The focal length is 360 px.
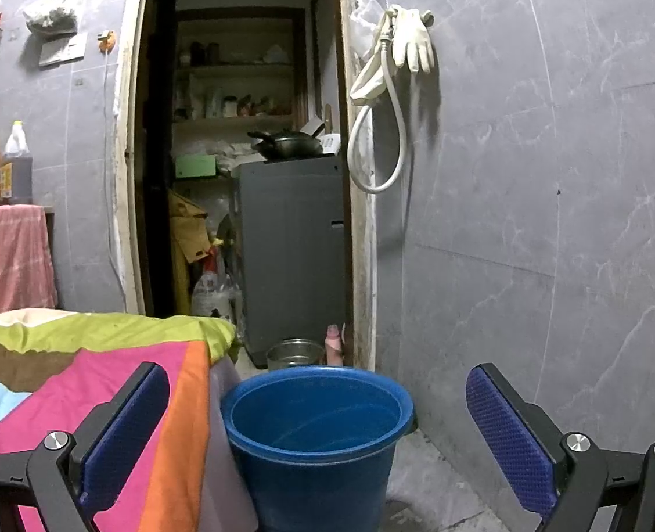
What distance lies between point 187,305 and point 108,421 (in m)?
1.918

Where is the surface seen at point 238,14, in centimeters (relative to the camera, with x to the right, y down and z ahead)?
(-58.7, -170.3, 192.9)

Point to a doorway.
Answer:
(247, 136)

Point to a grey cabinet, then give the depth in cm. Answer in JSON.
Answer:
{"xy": [294, 246], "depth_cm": 140.1}

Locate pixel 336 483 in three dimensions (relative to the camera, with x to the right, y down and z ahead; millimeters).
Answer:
(13, 259, 369)

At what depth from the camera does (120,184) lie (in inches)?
34.30

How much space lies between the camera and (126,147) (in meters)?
0.867

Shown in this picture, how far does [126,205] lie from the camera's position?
2.914 ft

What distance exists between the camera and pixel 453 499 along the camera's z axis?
2.326ft

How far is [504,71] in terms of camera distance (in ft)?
1.839

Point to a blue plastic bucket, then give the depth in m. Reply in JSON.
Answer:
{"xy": [317, 455], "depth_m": 0.348}

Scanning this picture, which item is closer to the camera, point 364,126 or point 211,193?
point 364,126

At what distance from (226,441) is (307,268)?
3.505 ft

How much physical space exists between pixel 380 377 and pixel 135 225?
31.53 inches

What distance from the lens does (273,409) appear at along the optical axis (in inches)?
22.19

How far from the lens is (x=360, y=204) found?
1.081m

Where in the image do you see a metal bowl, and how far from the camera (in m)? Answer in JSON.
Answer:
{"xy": [297, 353], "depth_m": 1.344}

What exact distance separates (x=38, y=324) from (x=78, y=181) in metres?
0.525

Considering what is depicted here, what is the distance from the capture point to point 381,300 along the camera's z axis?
3.665 ft

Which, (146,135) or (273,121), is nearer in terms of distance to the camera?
(146,135)
